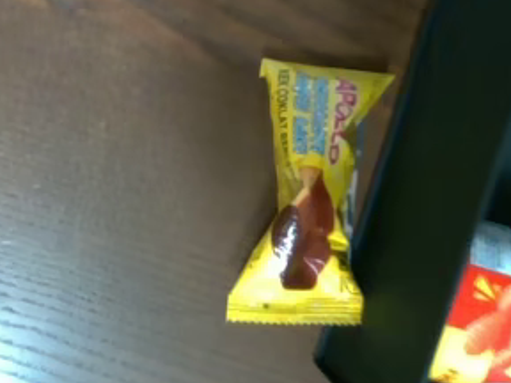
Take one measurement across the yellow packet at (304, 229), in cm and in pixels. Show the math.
Real span ~ 10.4 cm
Edges: (292, 322), (327, 68)
Apparent span = sqrt((327 - 292)**2 + (322 - 68)**2) = 256 px
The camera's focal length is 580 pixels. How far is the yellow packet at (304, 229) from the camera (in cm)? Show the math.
Distance = focal length * real span / apparent span = 580 * 10.4 / 256 = 23.6 cm
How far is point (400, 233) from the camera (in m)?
0.222
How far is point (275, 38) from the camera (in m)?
0.247
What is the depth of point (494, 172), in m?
0.176
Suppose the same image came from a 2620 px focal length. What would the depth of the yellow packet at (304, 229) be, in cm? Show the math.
Distance = focal length * real span / apparent span = 2620 * 10.4 / 256 = 106.4 cm
